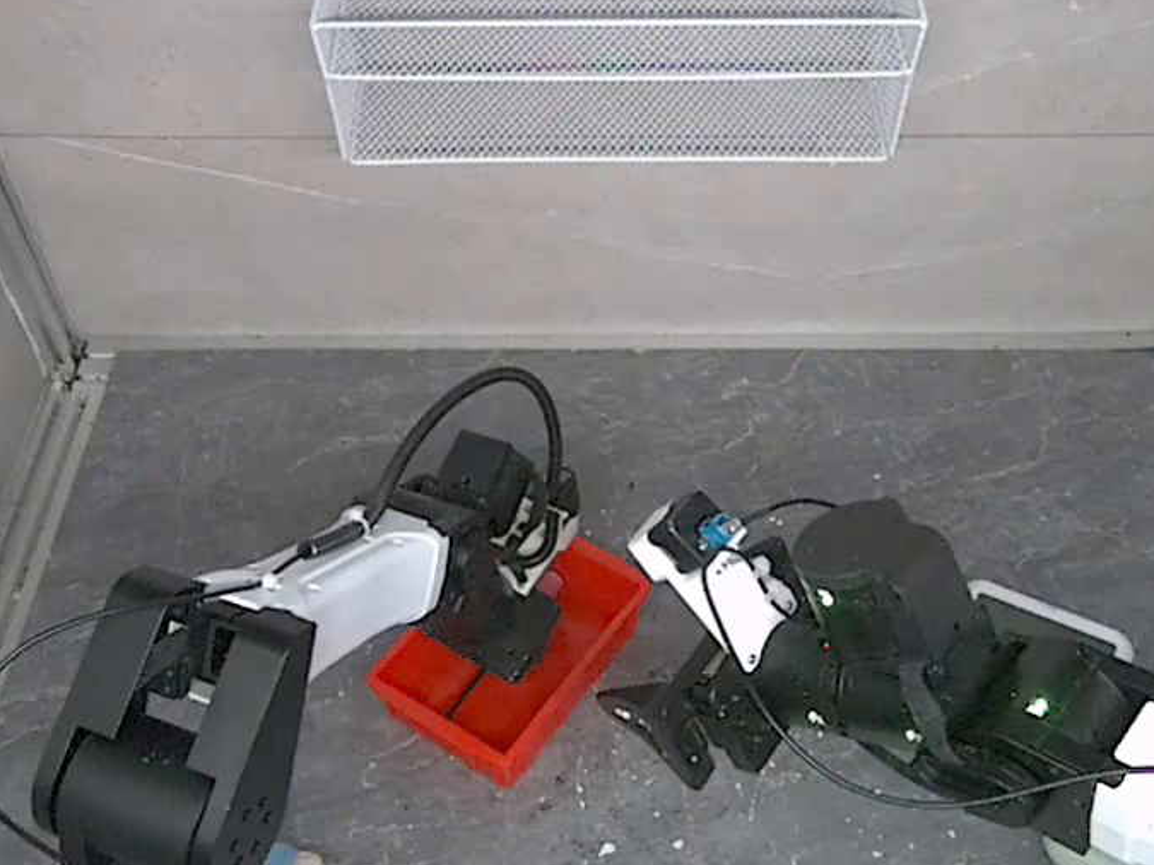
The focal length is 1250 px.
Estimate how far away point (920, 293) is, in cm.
123.2
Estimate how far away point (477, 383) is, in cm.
82.6
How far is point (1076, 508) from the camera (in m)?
1.112
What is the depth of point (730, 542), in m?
0.639
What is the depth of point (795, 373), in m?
1.219
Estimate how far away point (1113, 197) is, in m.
1.141
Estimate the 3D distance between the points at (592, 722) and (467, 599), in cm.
24.9
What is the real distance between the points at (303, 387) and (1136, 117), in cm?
79.3
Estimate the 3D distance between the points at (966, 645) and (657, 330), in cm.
73.7
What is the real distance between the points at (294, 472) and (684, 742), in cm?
58.9
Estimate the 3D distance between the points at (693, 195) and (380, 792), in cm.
59.0
